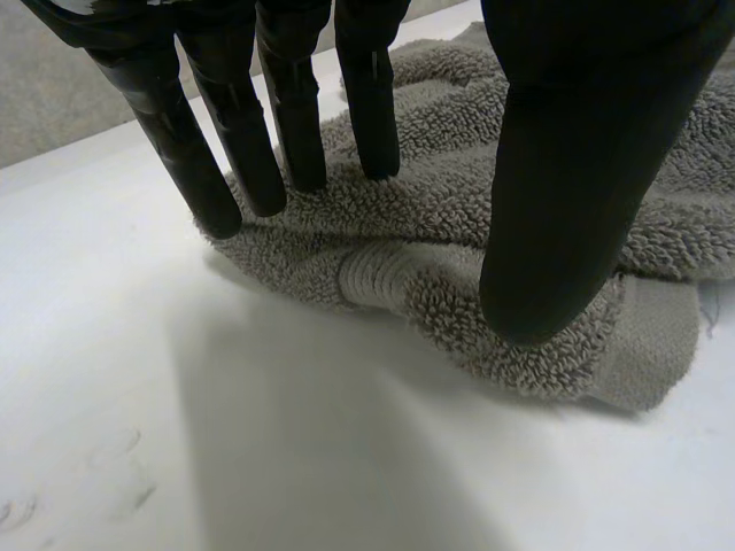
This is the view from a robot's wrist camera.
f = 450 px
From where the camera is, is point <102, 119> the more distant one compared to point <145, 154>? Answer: yes
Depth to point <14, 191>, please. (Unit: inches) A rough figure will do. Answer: 19
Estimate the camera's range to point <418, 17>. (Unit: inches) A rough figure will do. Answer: 28
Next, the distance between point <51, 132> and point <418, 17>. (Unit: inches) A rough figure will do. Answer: 22
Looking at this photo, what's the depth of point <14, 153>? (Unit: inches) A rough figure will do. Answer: 22
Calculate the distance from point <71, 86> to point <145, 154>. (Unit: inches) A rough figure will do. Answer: 7
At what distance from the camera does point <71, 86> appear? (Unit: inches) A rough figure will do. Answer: 22
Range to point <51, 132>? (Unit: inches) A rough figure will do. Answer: 22
